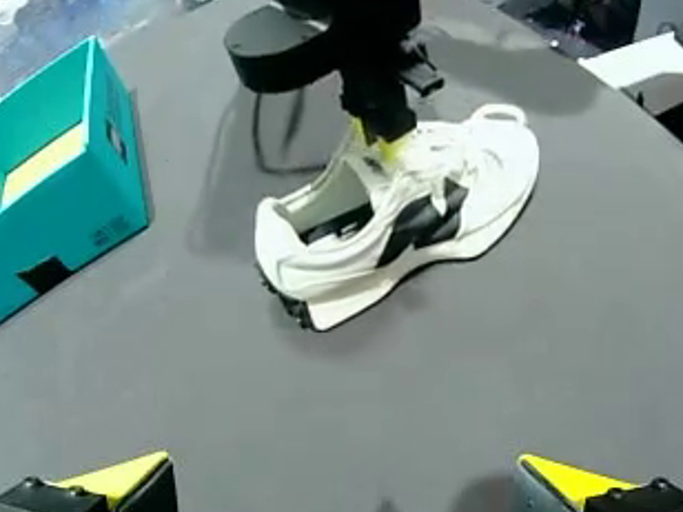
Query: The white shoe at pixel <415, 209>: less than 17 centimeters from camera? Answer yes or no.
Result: no
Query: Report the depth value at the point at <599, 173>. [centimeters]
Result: I'd estimate 44.6 centimeters.
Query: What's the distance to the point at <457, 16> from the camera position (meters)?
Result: It's roughly 0.673 meters from the lens.
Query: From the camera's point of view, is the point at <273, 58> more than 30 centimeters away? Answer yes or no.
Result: no
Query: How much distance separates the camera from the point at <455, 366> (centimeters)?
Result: Approximately 37.0 centimeters.
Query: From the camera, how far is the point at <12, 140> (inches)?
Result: I'd estimate 27.0 inches.
